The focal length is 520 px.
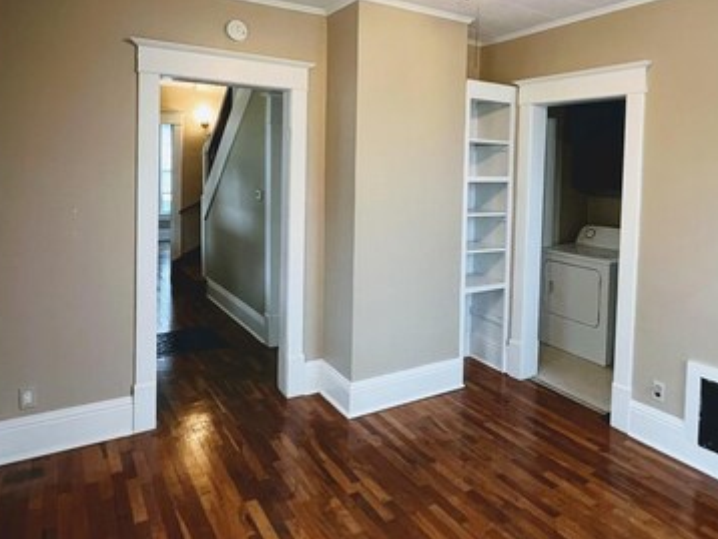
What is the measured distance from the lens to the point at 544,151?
3.73 metres

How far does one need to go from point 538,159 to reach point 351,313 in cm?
177

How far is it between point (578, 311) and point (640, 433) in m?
1.24

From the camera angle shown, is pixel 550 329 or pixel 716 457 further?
pixel 550 329

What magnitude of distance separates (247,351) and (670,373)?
3.08 metres

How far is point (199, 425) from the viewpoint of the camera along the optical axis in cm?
334

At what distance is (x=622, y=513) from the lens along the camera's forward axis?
101 inches

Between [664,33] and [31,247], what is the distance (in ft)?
12.0

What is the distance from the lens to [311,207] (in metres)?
3.53

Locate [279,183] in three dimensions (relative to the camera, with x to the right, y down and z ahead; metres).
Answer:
(-0.58, -0.67, 3.86)

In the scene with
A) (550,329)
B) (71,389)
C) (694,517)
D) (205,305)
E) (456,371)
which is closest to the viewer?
(694,517)

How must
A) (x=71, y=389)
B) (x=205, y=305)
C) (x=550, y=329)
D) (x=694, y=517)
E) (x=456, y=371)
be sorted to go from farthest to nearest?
(x=205, y=305) > (x=550, y=329) > (x=456, y=371) > (x=71, y=389) > (x=694, y=517)

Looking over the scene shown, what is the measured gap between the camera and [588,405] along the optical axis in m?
3.59

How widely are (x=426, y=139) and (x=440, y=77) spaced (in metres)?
0.44

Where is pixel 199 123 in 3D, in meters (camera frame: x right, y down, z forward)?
(-2.32, -2.19, 7.53)

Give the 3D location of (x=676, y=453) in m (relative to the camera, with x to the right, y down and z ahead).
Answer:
(1.77, 0.99, 2.99)

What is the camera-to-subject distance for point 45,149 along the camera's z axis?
2747 millimetres

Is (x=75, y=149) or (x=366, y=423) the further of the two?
(x=366, y=423)

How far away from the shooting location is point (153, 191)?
10.0 feet

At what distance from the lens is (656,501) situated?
2.64m

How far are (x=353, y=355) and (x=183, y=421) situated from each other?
1085 mm

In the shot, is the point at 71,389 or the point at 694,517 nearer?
the point at 694,517

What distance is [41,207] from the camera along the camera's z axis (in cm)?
280
